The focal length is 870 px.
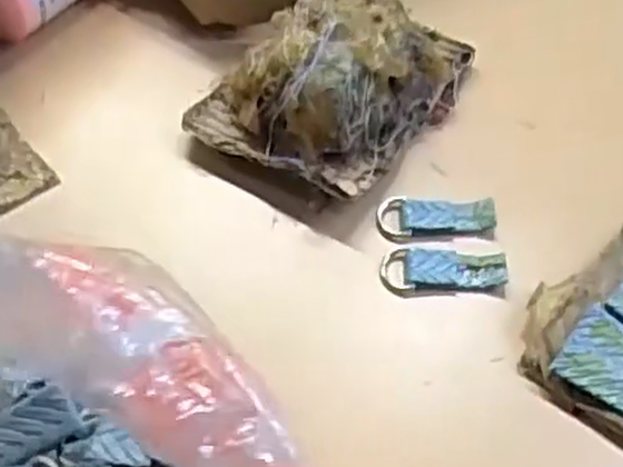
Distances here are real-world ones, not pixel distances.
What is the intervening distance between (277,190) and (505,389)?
0.153 metres

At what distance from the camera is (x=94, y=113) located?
499 mm

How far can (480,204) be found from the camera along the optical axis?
45.0cm

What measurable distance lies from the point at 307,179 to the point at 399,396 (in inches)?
4.77

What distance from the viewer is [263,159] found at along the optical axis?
0.455 m

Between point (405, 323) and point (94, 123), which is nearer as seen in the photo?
point (405, 323)

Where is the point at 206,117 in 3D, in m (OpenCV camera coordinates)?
(-0.058, -0.064, 0.479)

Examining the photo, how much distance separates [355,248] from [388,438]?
103mm

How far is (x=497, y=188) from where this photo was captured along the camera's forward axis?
0.463 m

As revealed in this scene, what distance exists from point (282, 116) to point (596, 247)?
0.173 m

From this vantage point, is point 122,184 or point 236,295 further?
point 122,184

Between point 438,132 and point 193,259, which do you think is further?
point 438,132

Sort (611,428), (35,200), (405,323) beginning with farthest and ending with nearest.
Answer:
(35,200) → (405,323) → (611,428)

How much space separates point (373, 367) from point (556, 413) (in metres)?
0.083

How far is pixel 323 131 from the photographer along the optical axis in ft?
1.462

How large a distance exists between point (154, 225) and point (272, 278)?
0.232 ft

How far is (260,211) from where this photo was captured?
0.455 m

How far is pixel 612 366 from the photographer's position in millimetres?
384

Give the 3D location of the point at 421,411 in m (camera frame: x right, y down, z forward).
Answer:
(0.049, 0.079, 0.386)

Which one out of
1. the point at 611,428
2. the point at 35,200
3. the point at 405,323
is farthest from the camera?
the point at 35,200

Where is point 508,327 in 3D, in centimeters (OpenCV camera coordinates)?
(9.3, 4.4, 41.0)

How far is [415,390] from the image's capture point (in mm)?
394

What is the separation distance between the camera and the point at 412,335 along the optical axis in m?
0.411
